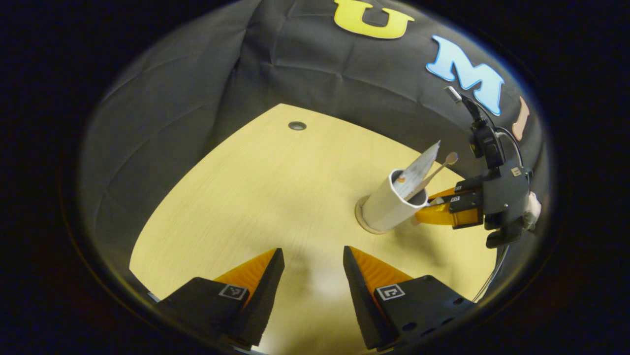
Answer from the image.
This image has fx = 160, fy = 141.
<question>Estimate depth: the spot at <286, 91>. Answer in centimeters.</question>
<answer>Maybe 61.4 cm.</answer>
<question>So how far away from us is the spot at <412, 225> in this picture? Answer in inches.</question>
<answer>It's about 13.1 in away.</answer>
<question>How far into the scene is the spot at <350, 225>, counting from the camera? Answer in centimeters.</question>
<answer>Depth: 30.9 cm.</answer>
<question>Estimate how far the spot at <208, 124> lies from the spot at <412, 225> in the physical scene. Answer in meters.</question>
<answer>I get 1.005 m.</answer>
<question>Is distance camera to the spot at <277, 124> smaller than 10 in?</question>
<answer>No</answer>
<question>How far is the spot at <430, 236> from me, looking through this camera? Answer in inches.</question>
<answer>Somewhere near 12.5 in.</answer>
